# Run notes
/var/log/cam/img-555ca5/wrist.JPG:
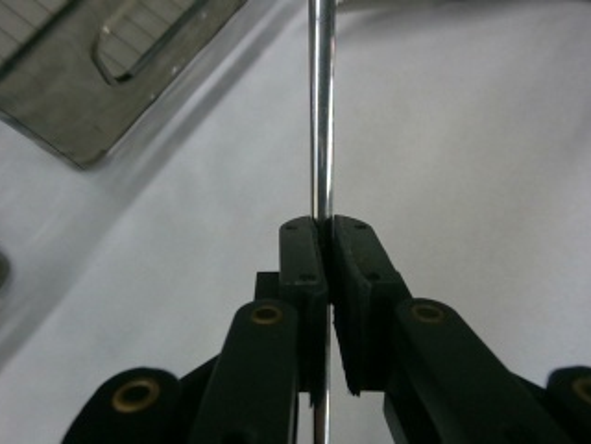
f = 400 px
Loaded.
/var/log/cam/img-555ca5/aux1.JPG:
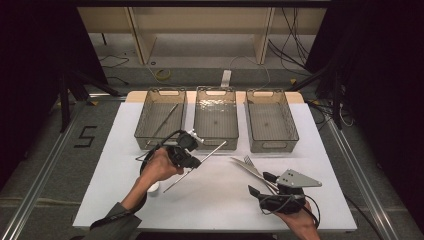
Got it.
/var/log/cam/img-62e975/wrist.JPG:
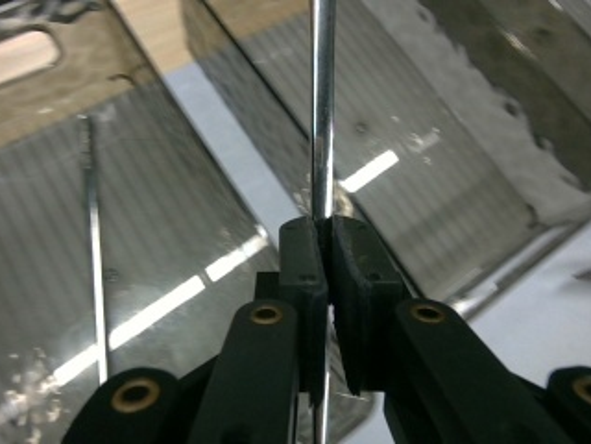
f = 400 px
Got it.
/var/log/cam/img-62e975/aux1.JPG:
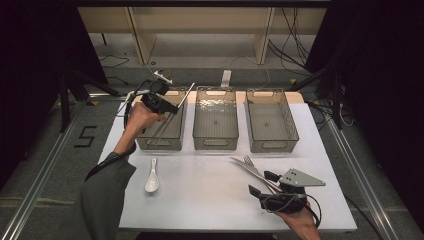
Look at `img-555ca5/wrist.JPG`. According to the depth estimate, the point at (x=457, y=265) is 19cm from the camera.
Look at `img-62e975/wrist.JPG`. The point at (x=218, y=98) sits 29cm from the camera.
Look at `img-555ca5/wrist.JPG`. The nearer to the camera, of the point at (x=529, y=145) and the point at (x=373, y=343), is the point at (x=373, y=343).
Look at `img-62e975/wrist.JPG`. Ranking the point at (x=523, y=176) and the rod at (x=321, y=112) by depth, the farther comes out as the point at (x=523, y=176).
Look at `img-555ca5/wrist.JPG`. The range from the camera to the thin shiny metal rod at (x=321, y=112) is 9cm.
